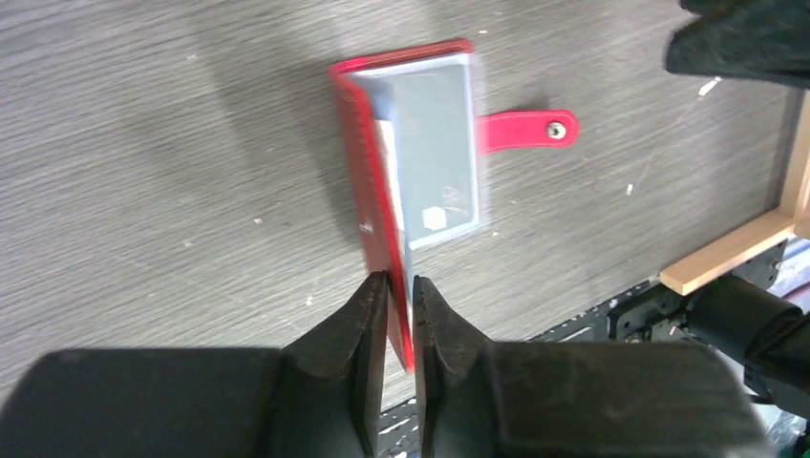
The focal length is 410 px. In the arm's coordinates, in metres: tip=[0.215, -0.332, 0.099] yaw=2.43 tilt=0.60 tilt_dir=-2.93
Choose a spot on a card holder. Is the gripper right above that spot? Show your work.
Card holder: pixel (417, 134)
Where the gripper would land: (340, 208)
Gap right in the image: about 0.041 m
Gap up in the image: about 0.038 m
Image right, in the arm's axes = (cos(yaw), sin(yaw)) = (cos(2.43), sin(2.43)) = (-0.757, 0.653)
Image up, in the arm's axes = (-sin(yaw), cos(yaw)) = (-0.653, -0.757)
Move = gap right * image right + gap up * image up = 0.041 * (-0.757, 0.653) + 0.038 * (-0.653, -0.757) = (-0.056, -0.002) m
Goal = tip + move = (0.215, -0.332) + (-0.056, -0.002) = (0.159, -0.334) m
Length of the move = sqrt((-0.056)^2 + (-0.002)^2) = 0.056 m
Lined up (within 0.02 m)? 0.056 >= 0.02, so no
